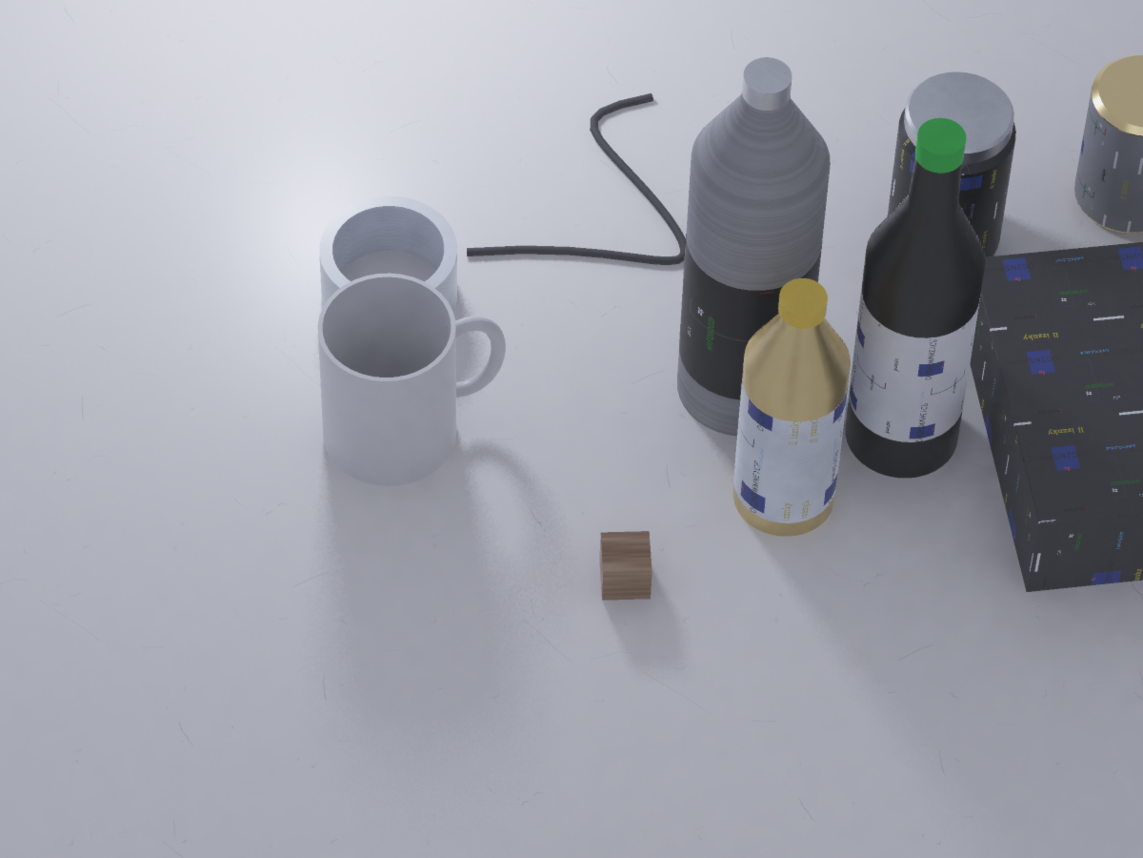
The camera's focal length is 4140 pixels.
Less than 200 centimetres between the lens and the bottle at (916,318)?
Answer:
no
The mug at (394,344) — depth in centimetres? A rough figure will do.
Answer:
276 centimetres
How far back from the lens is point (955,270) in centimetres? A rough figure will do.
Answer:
260 centimetres
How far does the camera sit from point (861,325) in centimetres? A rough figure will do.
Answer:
267 centimetres
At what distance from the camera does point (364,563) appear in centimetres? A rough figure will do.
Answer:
270 centimetres
